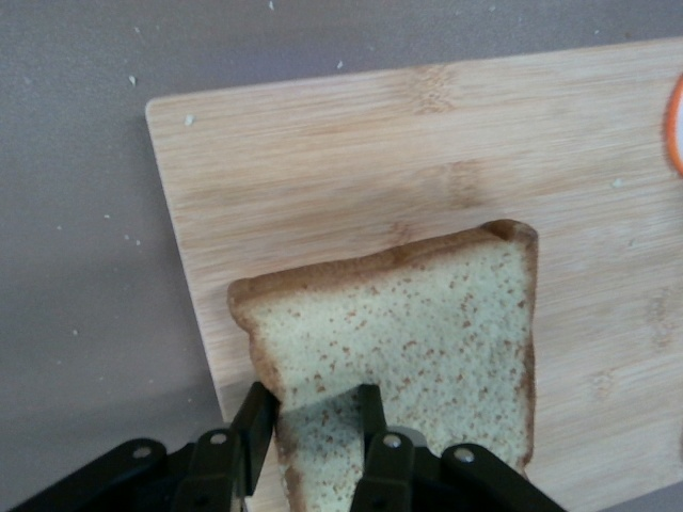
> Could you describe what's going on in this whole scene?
A slice of bread with a brown crust and a speckled face lies on a light wooden board, with two black gripper fingers reaching in from the bottom edge. The board rests on a grey surface dotted with small pale crumbs. Part of a white object with an orange rim peeks in at the right edge.
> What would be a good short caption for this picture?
Robot gripper at a bread slice
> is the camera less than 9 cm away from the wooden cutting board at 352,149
nope
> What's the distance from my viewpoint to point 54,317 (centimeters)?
15.3 cm
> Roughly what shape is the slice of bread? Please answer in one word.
Square
